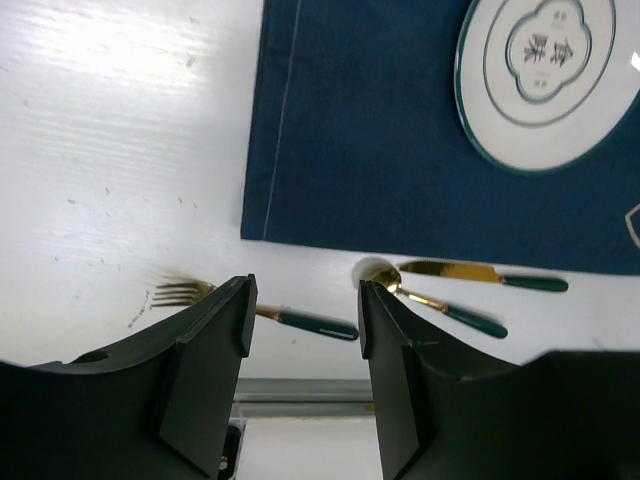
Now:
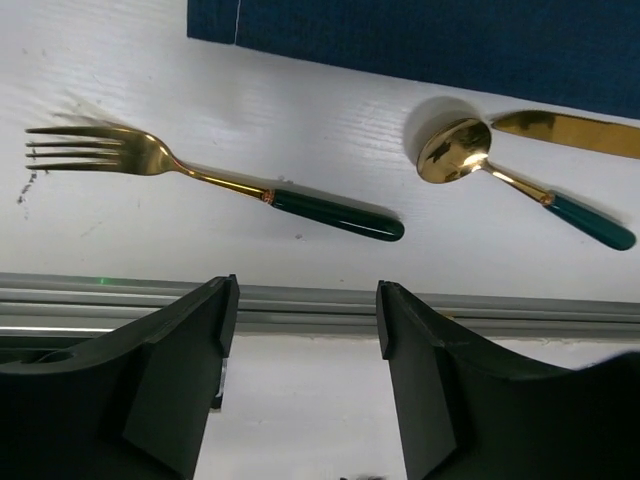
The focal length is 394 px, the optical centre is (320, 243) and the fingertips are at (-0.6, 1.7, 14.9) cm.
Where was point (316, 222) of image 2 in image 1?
[304, 331]
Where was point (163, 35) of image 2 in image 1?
[227, 237]
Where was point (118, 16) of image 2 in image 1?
[205, 228]
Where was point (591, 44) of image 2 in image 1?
[437, 229]
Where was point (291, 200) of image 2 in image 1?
[289, 318]
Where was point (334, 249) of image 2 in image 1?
[316, 349]
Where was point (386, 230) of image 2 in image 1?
[347, 334]
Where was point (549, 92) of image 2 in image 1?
[423, 251]
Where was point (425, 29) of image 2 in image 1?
[353, 228]
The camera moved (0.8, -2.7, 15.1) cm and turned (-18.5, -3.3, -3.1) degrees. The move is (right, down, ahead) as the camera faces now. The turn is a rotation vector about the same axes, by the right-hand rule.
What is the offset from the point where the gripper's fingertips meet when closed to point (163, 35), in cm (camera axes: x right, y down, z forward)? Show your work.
Same point in image 1: (227, 237)
Lens distortion: small
Without the rotation = (227, 237) rotated by (18.5, 3.3, 3.1) degrees = (250, 101)
Disparity in x = 250 - 163 = 87 px
Pixels from centre = 250 - 320 = -70 px
Depth = (focal length * move right - pixels from centre * move ahead) / disparity = (394 * 0.8 - (-70) * 15.1) / 87 = (315.2 - (-1057)) / 87 = 1372.2 / 87 = 15.8 cm
Right of the camera = (x - centre x) * depth / focal length = (163 - 320) * 15.8 / 394 = -6.3 cm
Down from the camera = (y - centre y) * depth / focal length = (35 - 243) * 15.8 / 394 = -8.3 cm
From the fingertips = (right, down, depth) - fingertips = (-6.3, -8.3, 15.8) - (-0.6, 1.7, 14.9) = (-5.7, -10.0, 0.9) cm
Between the fingers? no
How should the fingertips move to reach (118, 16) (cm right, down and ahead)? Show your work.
Same point in image 1: (205, 228)
Lens distortion: small
Without the rotation = (205, 228) rotated by (18.5, 3.3, 3.1) degrees = (227, 89)
Disparity in x = 227 - 118 = 109 px
Pixels from centre = 227 - 320 = -93 px
Depth = (focal length * move right - pixels from centre * move ahead) / disparity = (394 * 0.8 - (-93) * 15.1) / 109 = (315.2 - (-1404.3)) / 109 = 1719.5 / 109 = 15.8 cm
Right of the camera = (x - centre x) * depth / focal length = (118 - 320) * 15.8 / 394 = -8.1 cm
Down from the camera = (y - centre y) * depth / focal length = (16 - 243) * 15.8 / 394 = -9.1 cm
From the fingertips = (right, down, depth) - fingertips = (-8.1, -9.1, 15.8) - (-0.6, 1.7, 14.9) = (-7.5, -10.8, 0.9) cm
Between the fingers? no
